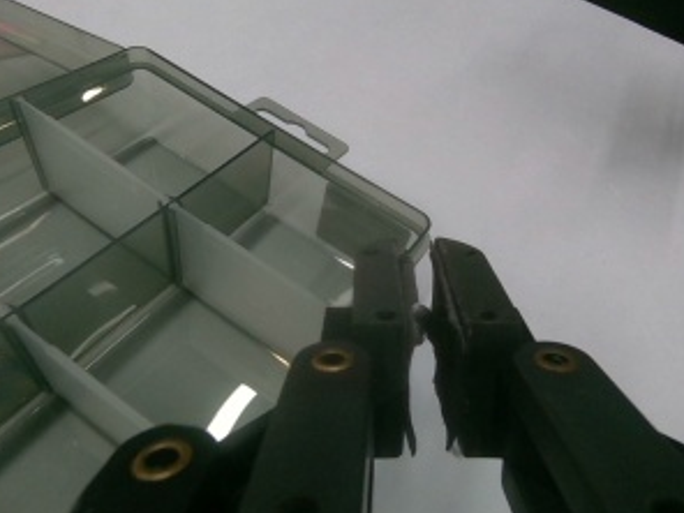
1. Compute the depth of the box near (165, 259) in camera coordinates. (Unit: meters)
0.159
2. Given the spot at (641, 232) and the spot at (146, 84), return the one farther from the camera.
spot at (641, 232)
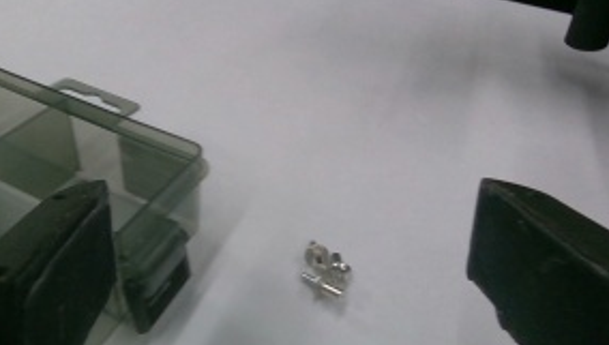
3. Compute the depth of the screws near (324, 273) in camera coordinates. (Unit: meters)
0.178
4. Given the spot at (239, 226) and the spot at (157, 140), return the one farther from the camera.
spot at (239, 226)
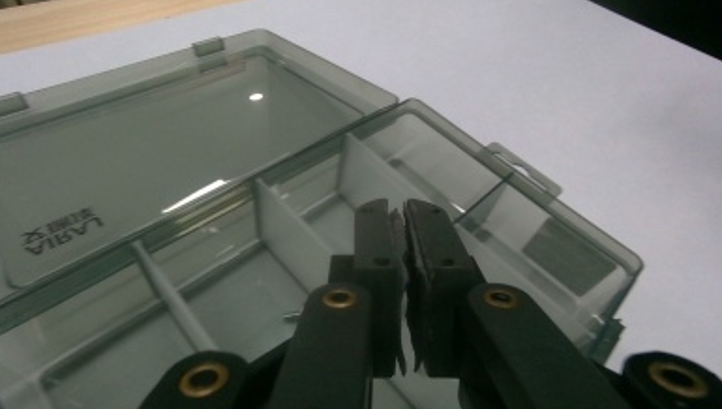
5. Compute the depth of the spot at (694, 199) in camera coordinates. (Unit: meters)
0.259
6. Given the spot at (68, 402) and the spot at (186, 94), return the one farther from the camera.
spot at (186, 94)
